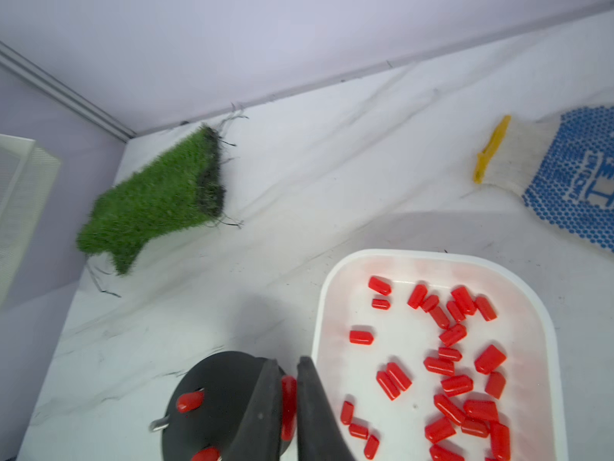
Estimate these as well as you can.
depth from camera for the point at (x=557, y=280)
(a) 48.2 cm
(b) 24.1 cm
b
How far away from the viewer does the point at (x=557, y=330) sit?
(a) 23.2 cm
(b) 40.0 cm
a
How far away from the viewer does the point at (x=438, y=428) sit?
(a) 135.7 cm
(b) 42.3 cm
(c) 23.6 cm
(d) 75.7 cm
c
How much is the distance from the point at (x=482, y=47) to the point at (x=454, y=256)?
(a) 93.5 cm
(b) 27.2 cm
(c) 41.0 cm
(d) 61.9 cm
b
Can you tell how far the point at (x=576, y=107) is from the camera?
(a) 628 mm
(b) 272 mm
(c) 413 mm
b
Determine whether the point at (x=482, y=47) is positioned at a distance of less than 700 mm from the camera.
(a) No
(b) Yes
b
